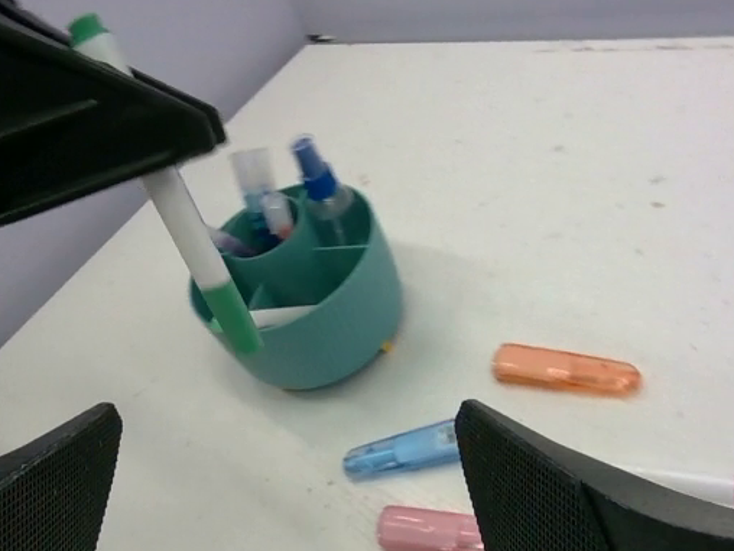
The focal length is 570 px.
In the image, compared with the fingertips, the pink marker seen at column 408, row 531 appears lower.
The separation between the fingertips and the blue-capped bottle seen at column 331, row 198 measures 26 cm.
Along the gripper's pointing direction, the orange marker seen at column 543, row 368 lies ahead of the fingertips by 13 cm.
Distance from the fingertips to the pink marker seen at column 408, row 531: 22 cm.
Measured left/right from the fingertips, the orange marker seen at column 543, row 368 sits 16 cm right.
